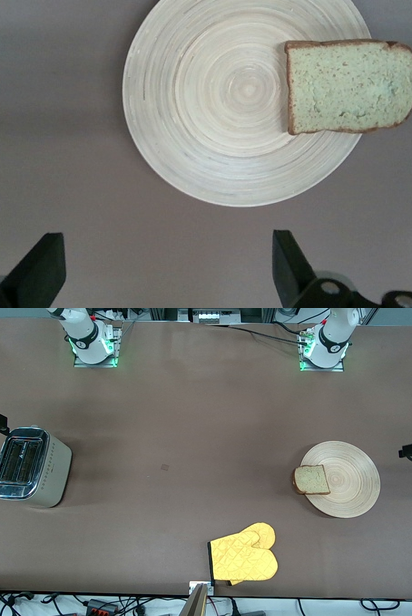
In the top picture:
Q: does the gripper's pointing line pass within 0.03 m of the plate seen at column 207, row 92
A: No.
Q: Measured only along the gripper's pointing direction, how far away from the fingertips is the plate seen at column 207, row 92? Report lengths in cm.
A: Approximately 27.6 cm.
